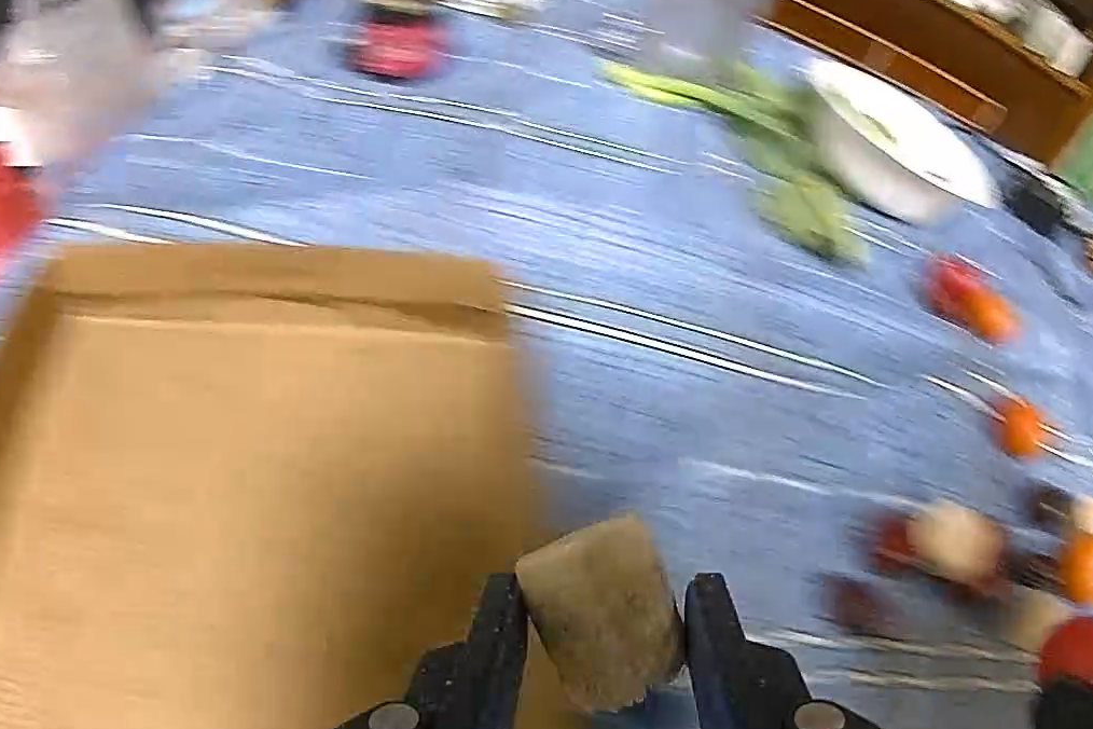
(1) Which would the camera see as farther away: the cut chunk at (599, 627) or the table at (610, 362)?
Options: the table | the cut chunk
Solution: the table
